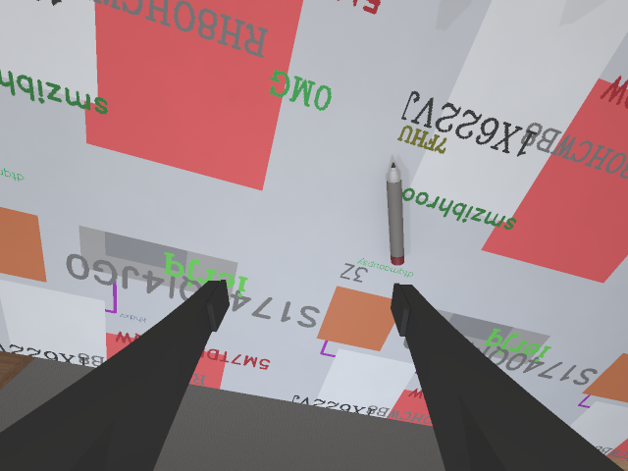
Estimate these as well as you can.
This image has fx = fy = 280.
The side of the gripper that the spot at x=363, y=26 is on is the right.
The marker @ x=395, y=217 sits 0.16 m from the gripper's fingertips.
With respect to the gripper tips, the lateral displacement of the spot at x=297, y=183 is 0.02 m left.
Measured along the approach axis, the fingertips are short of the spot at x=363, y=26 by 0.15 m.
